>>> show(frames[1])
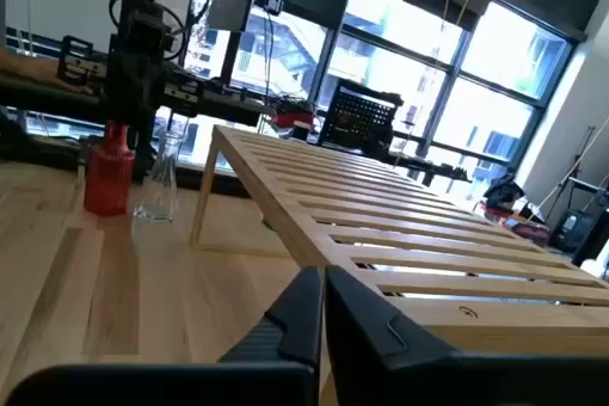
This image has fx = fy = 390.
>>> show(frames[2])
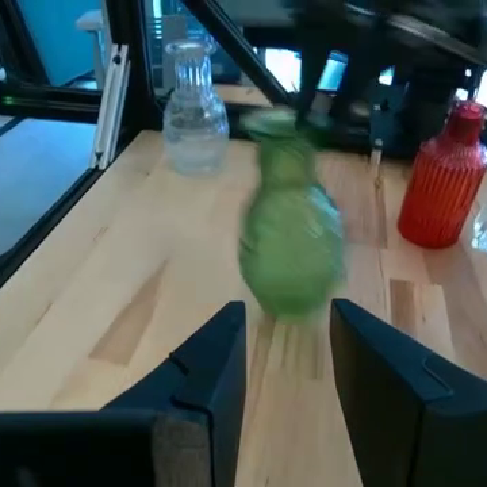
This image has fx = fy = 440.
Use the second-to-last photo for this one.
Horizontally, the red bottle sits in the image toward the left.
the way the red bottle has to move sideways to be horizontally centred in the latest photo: left.
